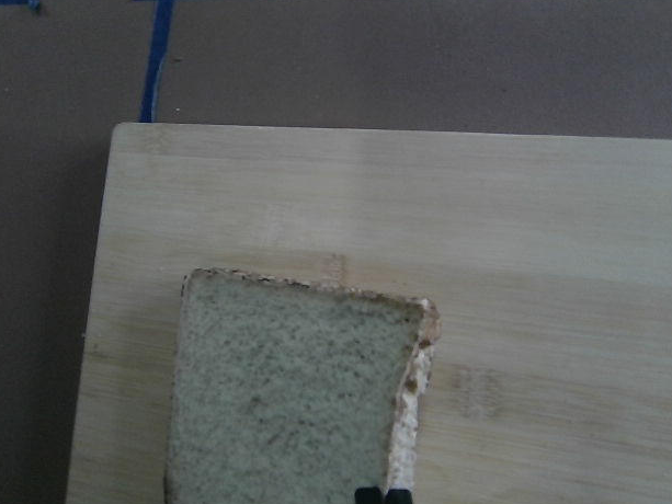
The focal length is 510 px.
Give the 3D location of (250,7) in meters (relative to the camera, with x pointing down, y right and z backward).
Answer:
(-0.123, -0.043, -0.253)

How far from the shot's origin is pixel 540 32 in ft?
0.716

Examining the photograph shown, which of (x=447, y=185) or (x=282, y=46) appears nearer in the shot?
(x=447, y=185)

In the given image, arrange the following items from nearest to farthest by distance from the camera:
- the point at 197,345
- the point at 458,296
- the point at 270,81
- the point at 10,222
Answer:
the point at 197,345, the point at 458,296, the point at 270,81, the point at 10,222

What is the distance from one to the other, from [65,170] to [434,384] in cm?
21.7

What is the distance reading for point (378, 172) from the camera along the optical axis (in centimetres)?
21.5

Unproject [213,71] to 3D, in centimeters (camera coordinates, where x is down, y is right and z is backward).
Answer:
(-9.1, -6.2, -25.4)

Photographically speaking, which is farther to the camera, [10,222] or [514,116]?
[10,222]

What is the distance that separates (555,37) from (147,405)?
0.788 feet

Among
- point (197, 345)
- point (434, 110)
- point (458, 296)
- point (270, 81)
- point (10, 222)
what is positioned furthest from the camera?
point (10, 222)

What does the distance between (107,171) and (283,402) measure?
0.151 meters

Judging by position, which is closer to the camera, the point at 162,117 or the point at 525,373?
the point at 525,373

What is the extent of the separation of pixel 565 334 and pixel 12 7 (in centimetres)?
33.6

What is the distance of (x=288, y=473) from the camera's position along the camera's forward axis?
0.160 m

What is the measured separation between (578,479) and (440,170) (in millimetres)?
127

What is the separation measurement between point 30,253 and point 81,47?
0.376 ft

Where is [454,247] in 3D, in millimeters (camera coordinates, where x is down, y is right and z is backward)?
(-2, 48, -204)

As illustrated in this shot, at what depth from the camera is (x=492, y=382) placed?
0.637ft

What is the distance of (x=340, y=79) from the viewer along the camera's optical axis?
23.8 cm

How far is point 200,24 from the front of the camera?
0.848 ft

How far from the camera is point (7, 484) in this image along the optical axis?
0.255 meters

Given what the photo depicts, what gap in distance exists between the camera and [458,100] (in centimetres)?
22.4

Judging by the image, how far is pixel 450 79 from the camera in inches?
8.87
